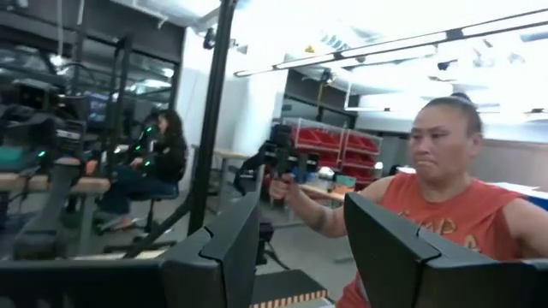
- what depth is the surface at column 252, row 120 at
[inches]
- Approximately 187.1 inches.
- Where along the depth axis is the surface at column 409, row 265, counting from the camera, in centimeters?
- Its depth is about 6.3 centimeters.
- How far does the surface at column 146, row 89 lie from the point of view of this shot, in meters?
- 4.547 meters, roughly.
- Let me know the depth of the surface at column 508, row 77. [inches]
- 150.8 inches or so.
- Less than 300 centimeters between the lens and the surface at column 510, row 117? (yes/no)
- no
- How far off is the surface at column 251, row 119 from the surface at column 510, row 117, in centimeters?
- It's about 424.5 centimeters.
